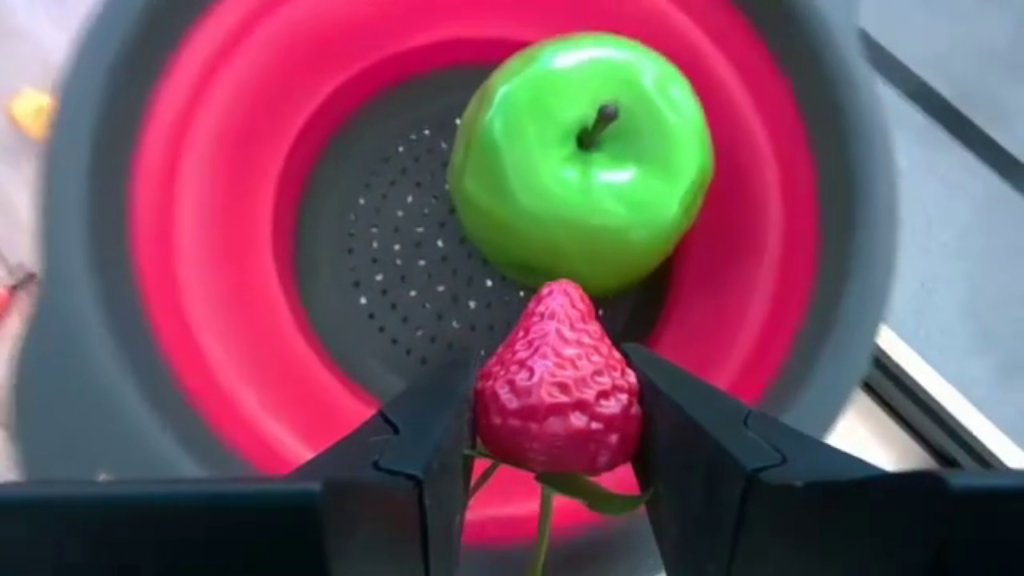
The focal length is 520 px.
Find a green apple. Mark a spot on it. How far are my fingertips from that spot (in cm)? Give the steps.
Where the fingertips would meet: at (559, 373), depth: about 10.9 cm
Green apple: at (581, 160), depth: about 13.1 cm
Ahead = object depth - fingertip depth = 13.1 - 10.9 = 2.2 cm
Right of the fingertips: about 0.8 cm
Down from the fingertips: about -5.0 cm
Total distance = sqrt(ahead^2 + right^2 + down^2) = sqrt(2.2^2 + 0.8^2 + (-5.0)^2) = 5.5 cm
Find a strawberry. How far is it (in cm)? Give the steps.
Location: (557, 400)
Edge pixels: (488, 457), (636, 378)
Span in pixels = sqrt((636 - 488)^2 + (457 - 378)^2) = 168 px
Real span: about 2.9 cm
Distance = focal length * real span / span in pixels = 520 * 2.9 / 168 = 9.0 cm
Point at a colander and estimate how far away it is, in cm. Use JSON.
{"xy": [208, 256], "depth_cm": 14.7}
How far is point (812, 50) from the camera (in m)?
0.134
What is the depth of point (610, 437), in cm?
8.6
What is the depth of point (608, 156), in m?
0.133
